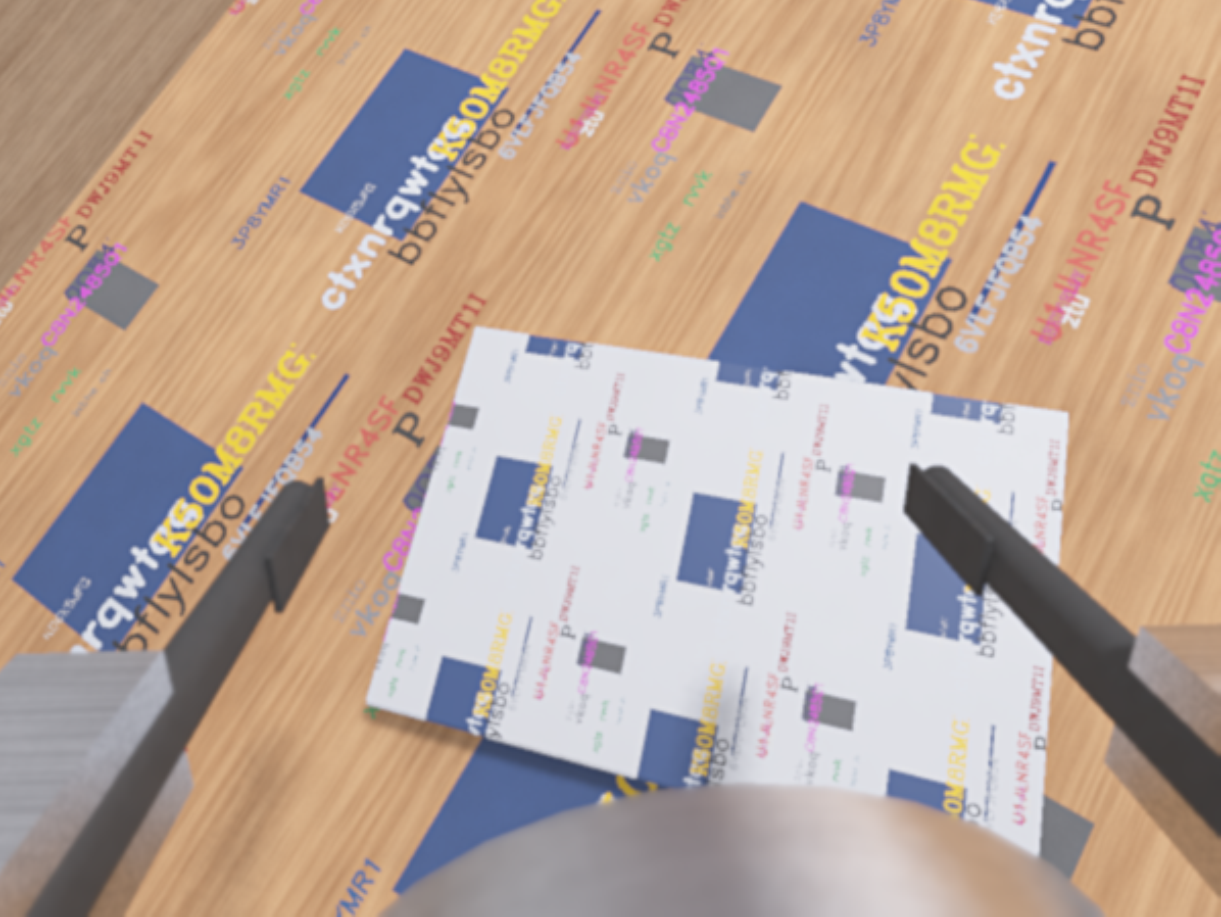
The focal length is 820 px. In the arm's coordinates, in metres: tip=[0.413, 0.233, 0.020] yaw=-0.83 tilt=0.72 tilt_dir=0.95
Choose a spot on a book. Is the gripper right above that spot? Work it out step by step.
Book: pixel (725, 578)
Spot straight below the gripper: (658, 574)
Error right in the image ≈ 0.021 m
Error up in the image ≈ -0.003 m
Image right, in the arm's axes = (cos(yaw), sin(yaw)) = (cos(-0.83), sin(-0.83)) = (0.675, -0.738)
Image up, in the arm's axes = (-sin(yaw), cos(yaw)) = (0.738, 0.675)
Move = error right * image right + error up * image up = 0.021 * (0.675, -0.738) + (-0.003) * (0.738, 0.675) = (0.012, -0.018) m
New position = tip + move = (0.413, 0.233) + (0.012, -0.018) = (0.425, 0.215) m
Length of the move = sqrt(0.012^2 + (-0.018)^2) = 0.022 m
Lined up (within 0.02 m)? 0.022 >= 0.02, so no
